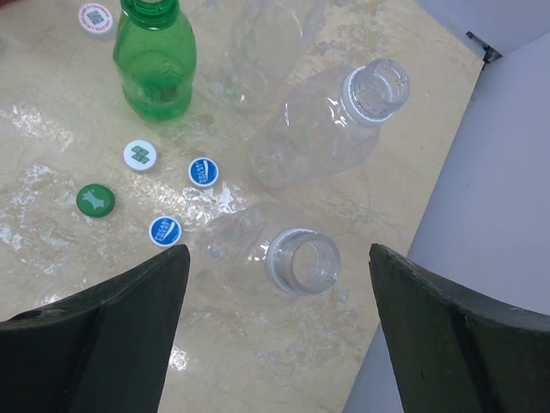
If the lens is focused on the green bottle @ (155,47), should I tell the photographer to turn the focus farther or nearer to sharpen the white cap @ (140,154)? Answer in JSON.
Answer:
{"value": "farther"}
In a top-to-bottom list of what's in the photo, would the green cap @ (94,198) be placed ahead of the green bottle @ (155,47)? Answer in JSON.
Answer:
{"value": "no"}
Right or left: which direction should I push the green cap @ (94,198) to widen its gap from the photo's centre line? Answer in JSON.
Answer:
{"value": "left"}
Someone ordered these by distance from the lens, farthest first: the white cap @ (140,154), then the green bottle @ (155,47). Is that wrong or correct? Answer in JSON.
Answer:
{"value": "correct"}
